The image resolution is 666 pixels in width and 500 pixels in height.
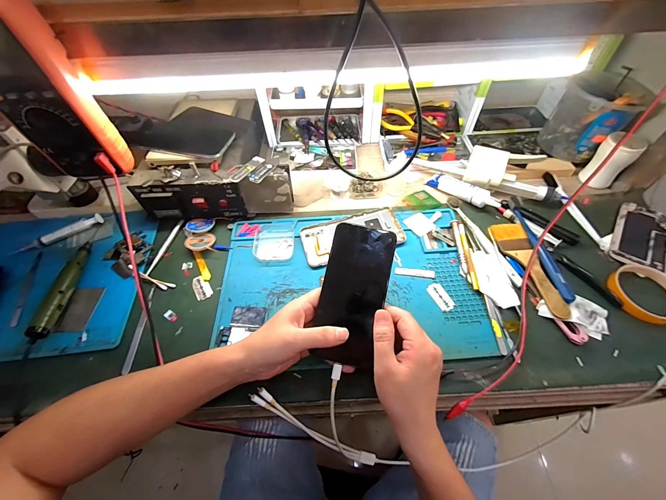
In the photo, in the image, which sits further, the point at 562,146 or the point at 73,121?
the point at 562,146

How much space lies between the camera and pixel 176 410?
29.4 centimetres

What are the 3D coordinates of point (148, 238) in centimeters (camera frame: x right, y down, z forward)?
(-30.7, -1.9, 47.0)

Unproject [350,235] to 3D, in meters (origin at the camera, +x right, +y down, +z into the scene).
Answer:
(0.021, -0.017, 0.341)

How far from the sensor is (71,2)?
0.269 meters

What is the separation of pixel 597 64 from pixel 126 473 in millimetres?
1524

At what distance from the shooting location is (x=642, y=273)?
405 mm

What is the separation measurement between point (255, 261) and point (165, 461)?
87.7cm

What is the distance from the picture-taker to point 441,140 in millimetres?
586

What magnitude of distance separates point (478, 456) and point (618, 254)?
41.7 centimetres

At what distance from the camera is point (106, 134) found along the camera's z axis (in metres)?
0.324

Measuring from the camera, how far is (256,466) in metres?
0.480

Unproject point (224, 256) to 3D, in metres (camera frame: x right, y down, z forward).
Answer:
(-0.173, 0.010, 0.450)

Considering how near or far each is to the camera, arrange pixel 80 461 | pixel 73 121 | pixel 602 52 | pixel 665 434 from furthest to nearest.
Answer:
pixel 665 434
pixel 602 52
pixel 73 121
pixel 80 461

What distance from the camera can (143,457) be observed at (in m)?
0.873

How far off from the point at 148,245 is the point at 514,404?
0.648 meters

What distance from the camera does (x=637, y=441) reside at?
1061mm

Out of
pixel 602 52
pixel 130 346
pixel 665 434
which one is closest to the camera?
pixel 130 346

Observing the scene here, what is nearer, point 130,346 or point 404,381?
point 404,381

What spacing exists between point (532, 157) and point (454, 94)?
24.5cm

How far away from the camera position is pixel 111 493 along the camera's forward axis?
81.0 centimetres

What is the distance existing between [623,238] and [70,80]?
0.761 m

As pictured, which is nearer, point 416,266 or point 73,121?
point 73,121
